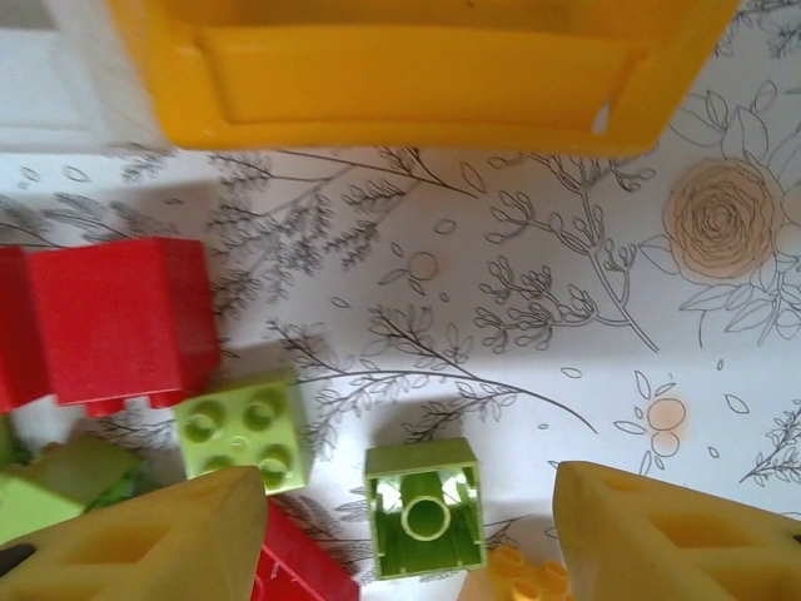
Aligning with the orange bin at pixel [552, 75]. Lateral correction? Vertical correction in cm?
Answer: right: 3.3 and up: 7.1
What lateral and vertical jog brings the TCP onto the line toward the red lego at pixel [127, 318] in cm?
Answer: left: 6.8 and up: 1.8
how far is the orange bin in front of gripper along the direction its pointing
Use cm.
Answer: 5.4
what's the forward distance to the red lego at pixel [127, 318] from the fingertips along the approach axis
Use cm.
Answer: 3.6
